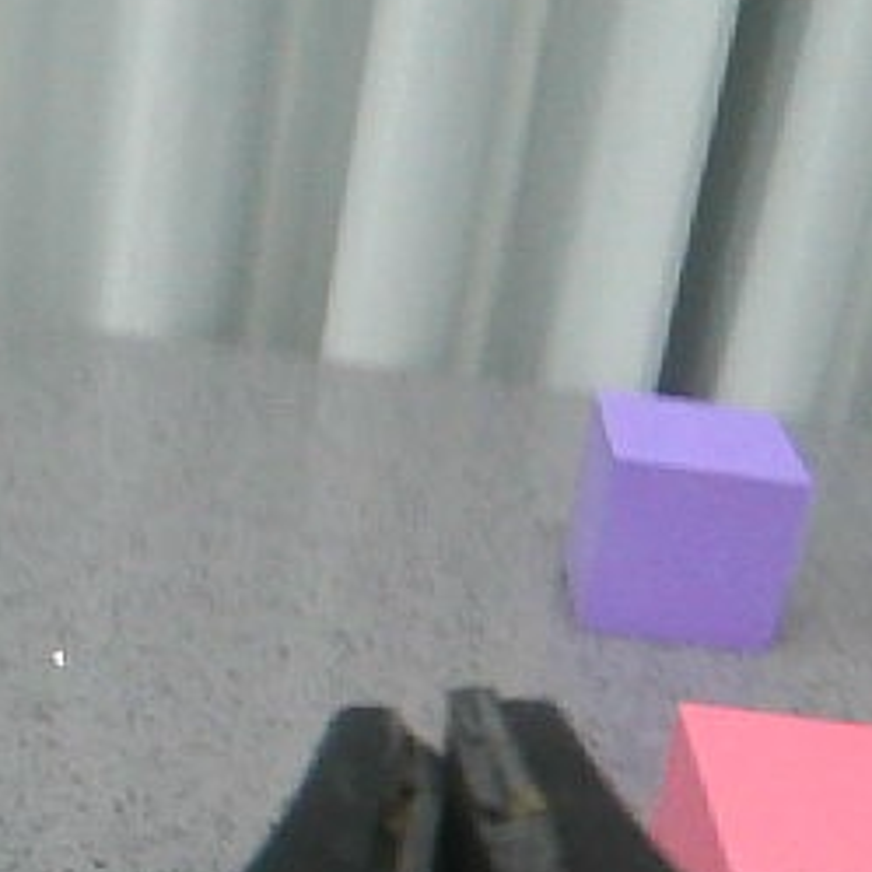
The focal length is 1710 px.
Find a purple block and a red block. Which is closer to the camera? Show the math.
Purple block: pixel (695, 488), depth: about 50.5 cm
Red block: pixel (849, 852), depth: about 32.3 cm
Comparison: 32.3 < 50.5
Closer: red block
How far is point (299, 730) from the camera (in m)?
0.45
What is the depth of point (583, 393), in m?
0.73
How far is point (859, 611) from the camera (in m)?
0.57
